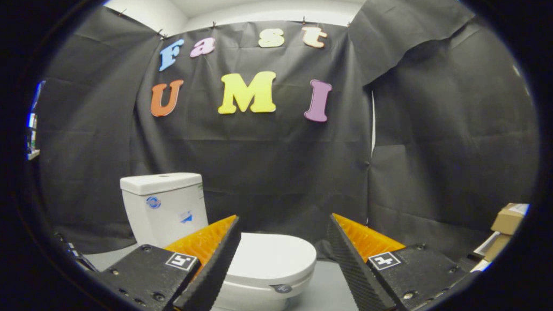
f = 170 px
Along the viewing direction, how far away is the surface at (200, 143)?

115.7 centimetres.

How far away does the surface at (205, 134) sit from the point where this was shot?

115.0 centimetres.

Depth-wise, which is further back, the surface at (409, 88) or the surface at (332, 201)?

The surface at (332, 201).

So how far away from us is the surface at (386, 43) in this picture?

62.3 centimetres.

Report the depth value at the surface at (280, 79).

107.9 centimetres.

